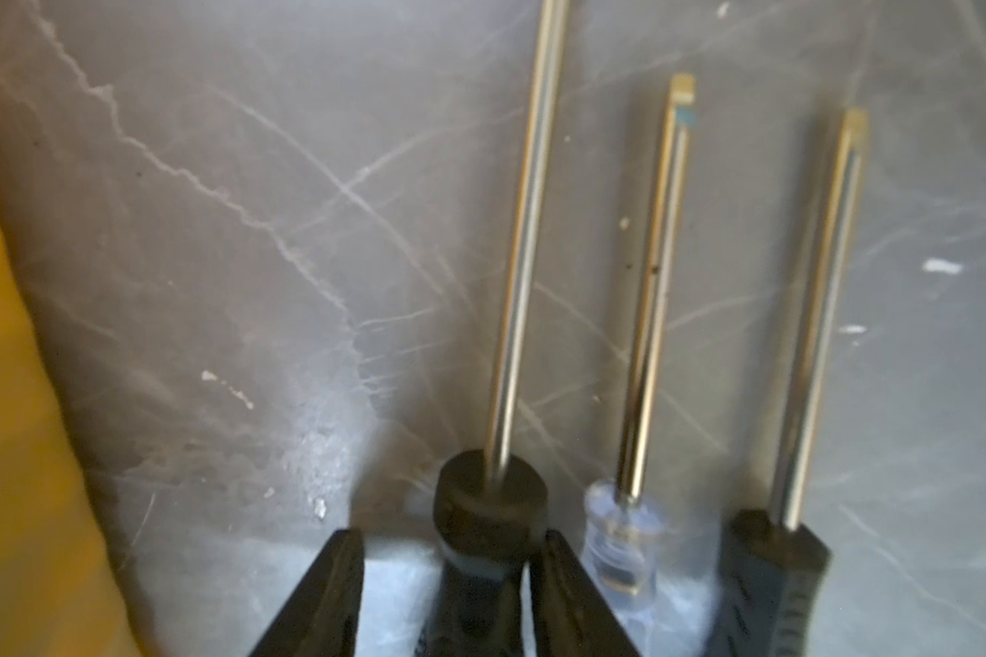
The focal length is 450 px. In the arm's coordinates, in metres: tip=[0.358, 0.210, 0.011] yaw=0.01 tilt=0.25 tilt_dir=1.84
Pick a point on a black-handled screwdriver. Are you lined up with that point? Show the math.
Black-handled screwdriver: pixel (776, 558)
Going straight down, the gripper lands at: (434, 544)
Offset right in the picture ≈ 0.063 m
Offset up in the picture ≈ 0.010 m (measured in the arm's xy plane; from this camera angle, the point appears below the landing spot)
Picture right, in the arm's axes = (cos(yaw), sin(yaw)) = (cos(0.01), sin(0.01)) = (1.000, 0.010)
Picture up, in the arm's axes = (-sin(yaw), cos(yaw)) = (-0.010, 1.000)
Move = offset right × picture right + offset up × picture up = 0.063 × (1.000, 0.010) + 0.010 × (-0.010, 1.000) = (0.063, 0.011) m
Goal = tip + move = (0.358, 0.210) + (0.063, 0.011) = (0.421, 0.221) m
Distance to move = √(0.063² + 0.011²) = 0.064 m
Lined up (within 0.02 m)? 0.064 ≥ 0.02, so no
